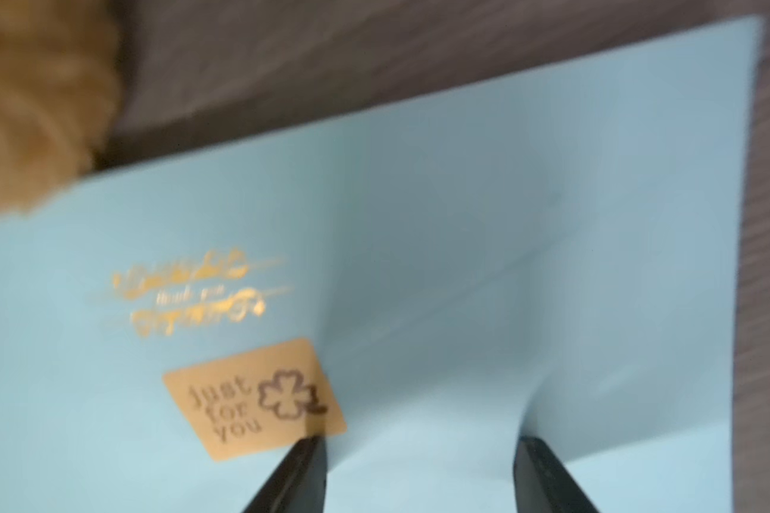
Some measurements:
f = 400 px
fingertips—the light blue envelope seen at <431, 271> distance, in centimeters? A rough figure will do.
About 4 centimeters.
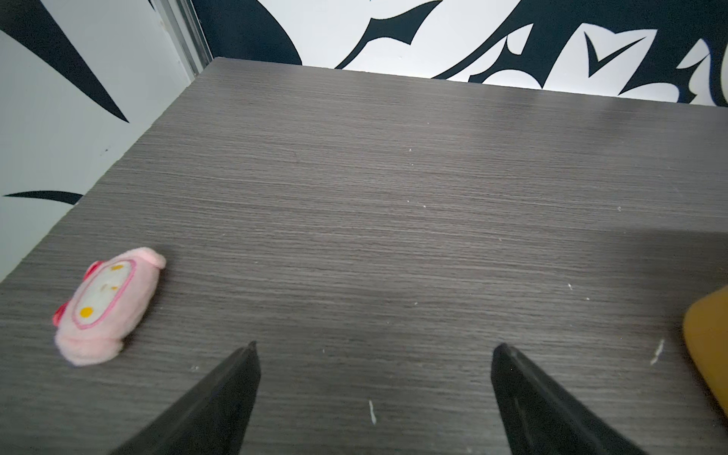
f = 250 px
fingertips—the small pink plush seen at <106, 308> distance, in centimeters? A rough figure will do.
About 15 centimeters.
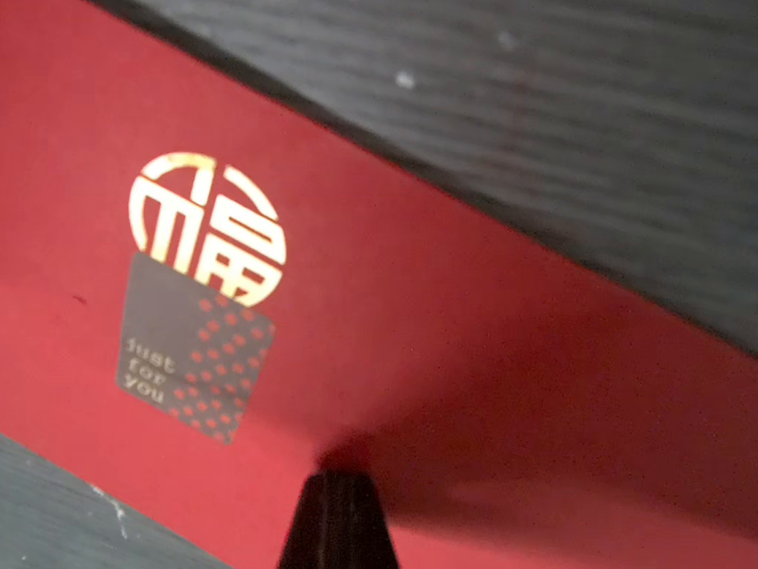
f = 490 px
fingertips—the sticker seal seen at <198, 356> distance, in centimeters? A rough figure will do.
About 4 centimeters.
